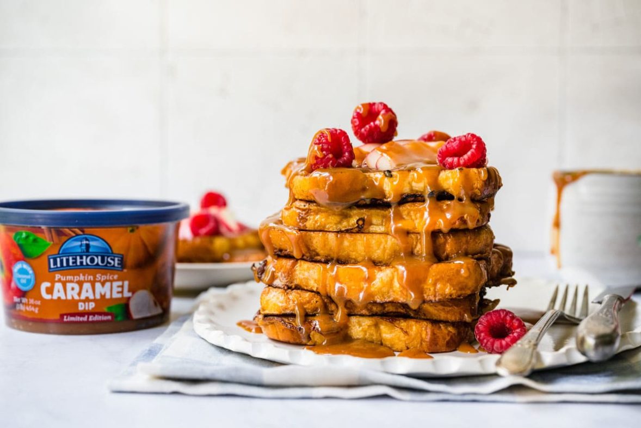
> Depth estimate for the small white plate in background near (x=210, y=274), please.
0.730 meters
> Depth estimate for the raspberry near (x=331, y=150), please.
0.543 meters
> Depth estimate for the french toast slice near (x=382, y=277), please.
0.530 meters
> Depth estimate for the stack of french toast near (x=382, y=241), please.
0.537 meters
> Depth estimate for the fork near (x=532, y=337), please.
0.491 meters
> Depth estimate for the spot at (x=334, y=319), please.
0.541 meters
